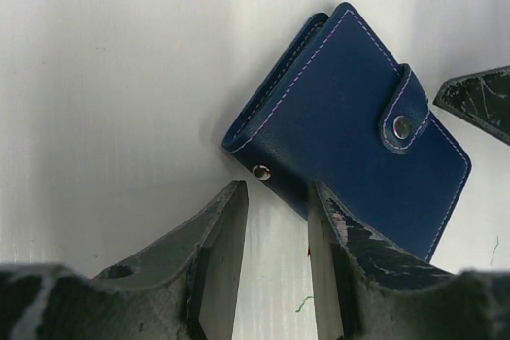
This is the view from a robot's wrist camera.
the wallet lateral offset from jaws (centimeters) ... 2.4 right
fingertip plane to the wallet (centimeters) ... 2.0
